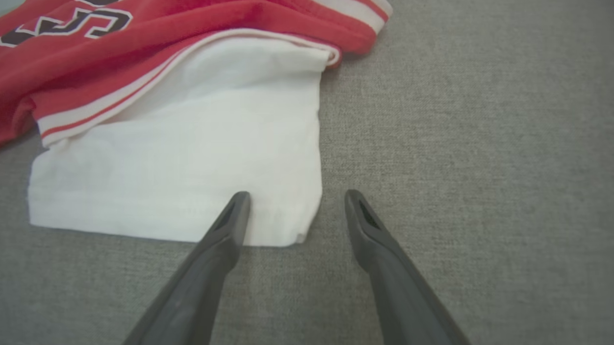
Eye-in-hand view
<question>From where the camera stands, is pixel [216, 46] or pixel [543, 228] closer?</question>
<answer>Pixel [543, 228].</answer>
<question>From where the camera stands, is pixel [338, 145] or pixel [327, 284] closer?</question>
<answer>Pixel [327, 284].</answer>
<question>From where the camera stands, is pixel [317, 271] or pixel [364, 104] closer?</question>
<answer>Pixel [317, 271].</answer>
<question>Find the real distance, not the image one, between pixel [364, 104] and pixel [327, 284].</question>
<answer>8.6 cm.</answer>
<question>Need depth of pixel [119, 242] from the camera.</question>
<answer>10.4 cm.</answer>
